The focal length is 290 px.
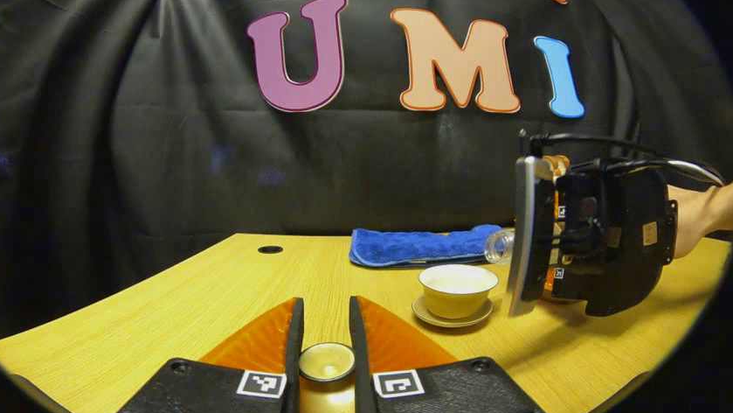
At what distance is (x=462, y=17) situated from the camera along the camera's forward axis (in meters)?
0.548

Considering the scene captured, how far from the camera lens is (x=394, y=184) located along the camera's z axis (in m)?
0.653

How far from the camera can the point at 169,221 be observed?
55.6 cm

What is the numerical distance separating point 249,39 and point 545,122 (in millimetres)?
825

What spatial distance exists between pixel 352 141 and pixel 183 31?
58.7cm

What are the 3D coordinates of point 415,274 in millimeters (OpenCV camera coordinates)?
(80, 124, 435)

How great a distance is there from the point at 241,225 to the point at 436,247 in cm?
47.7

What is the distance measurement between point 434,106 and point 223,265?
57.6 centimetres

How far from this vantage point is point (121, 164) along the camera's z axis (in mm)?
440

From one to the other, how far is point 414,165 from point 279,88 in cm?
38.1

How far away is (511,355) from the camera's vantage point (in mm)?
194

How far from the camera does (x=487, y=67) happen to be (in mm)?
574

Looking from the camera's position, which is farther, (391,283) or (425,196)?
(425,196)

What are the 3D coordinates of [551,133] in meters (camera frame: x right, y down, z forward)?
(0.518, -0.204, 0.622)

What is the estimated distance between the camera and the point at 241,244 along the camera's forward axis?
0.579m

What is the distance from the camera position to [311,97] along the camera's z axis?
0.560m

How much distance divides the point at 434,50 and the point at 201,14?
65.8cm

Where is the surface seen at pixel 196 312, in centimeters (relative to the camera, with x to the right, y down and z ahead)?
(-18.8, 14.6, 25.7)

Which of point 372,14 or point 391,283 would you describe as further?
point 372,14

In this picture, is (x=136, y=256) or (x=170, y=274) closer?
(x=170, y=274)

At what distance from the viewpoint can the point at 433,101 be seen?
0.586m
